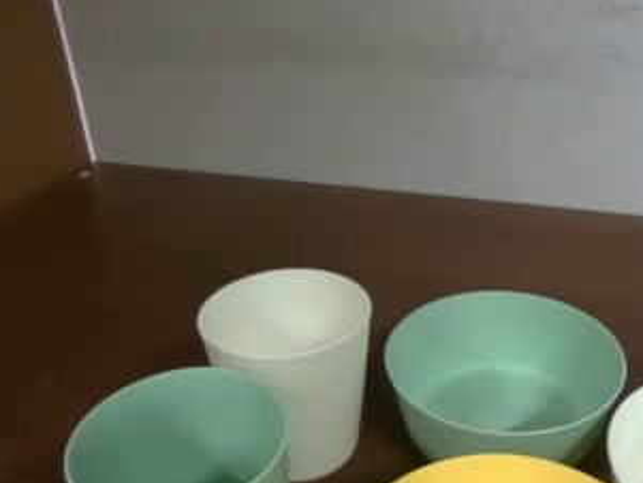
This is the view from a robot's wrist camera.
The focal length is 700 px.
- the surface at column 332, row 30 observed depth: 626 millimeters
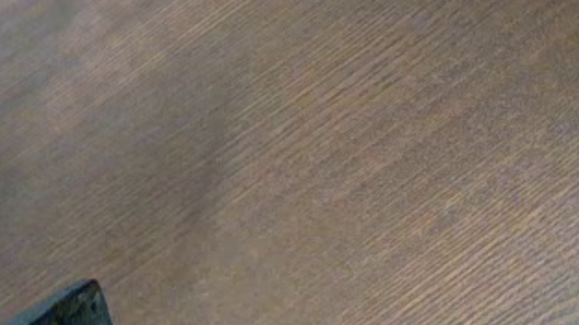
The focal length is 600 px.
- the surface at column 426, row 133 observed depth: 331 millimeters
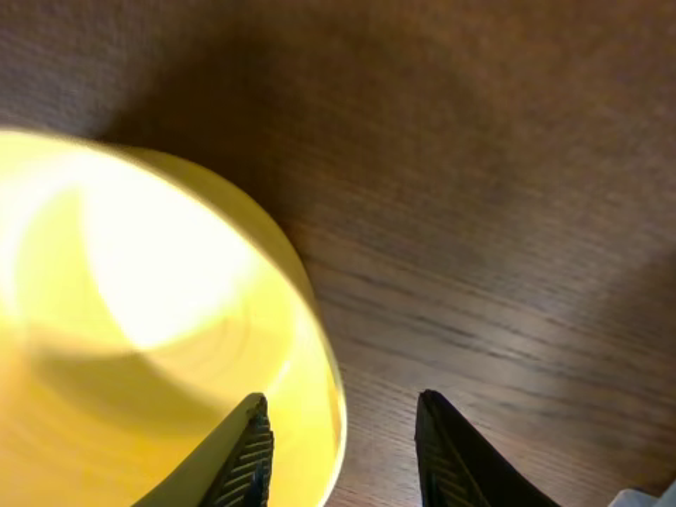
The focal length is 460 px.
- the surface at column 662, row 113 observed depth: 112 millimeters
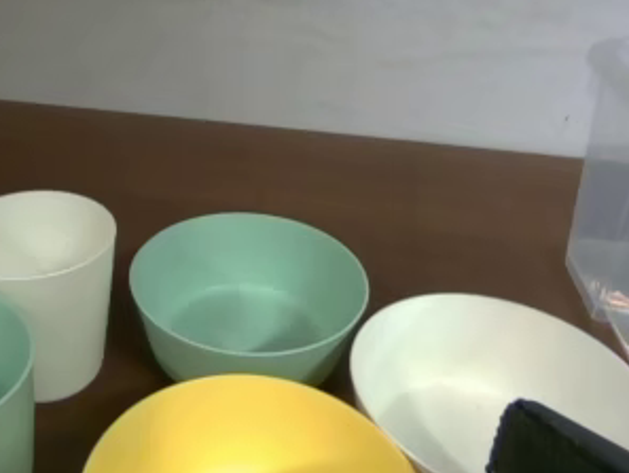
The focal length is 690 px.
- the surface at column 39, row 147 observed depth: 559 millimeters
